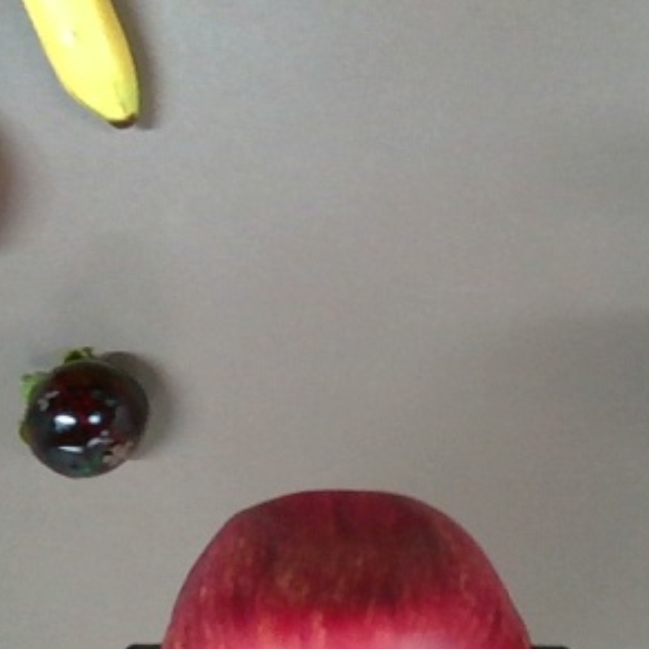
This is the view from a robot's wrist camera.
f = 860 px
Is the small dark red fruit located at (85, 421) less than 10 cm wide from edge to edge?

Yes

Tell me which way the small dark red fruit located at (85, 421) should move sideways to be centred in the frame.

right

